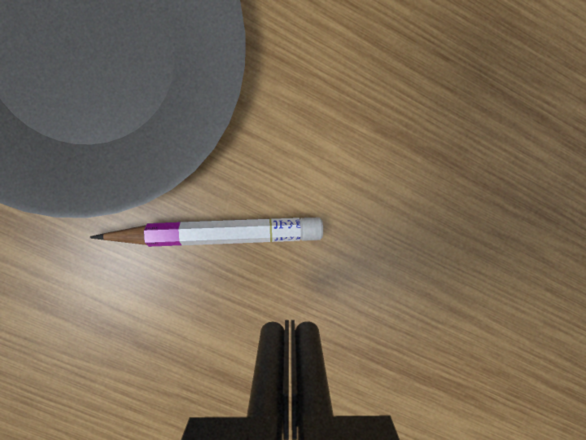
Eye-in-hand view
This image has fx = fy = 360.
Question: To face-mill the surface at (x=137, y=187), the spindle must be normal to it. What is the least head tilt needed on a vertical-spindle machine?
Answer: Approx. 18°

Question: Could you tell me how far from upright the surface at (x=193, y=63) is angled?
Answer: Approx. 62°

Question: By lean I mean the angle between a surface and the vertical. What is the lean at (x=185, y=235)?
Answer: Approx. 90°

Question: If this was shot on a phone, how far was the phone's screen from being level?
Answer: Approx. 7°

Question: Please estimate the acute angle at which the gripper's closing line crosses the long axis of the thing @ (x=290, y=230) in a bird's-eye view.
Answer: Approx. 1°

